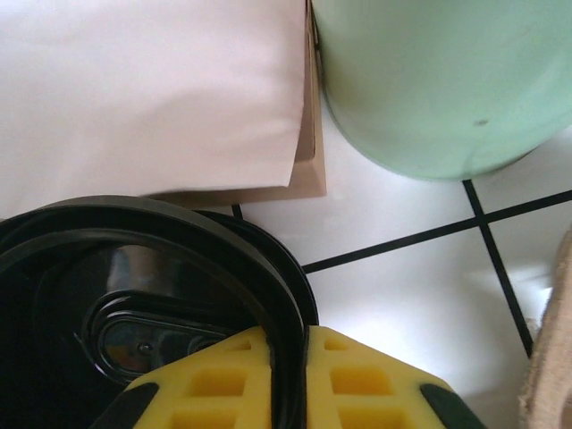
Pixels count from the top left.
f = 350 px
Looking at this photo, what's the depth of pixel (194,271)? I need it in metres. 0.092 metres
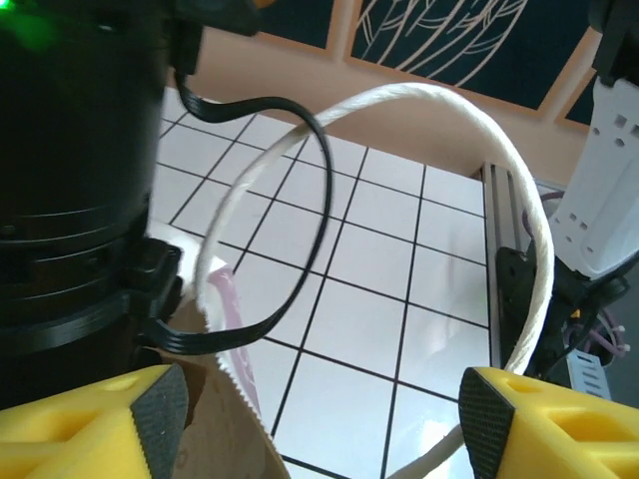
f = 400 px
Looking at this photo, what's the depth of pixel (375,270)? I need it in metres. 0.484 metres
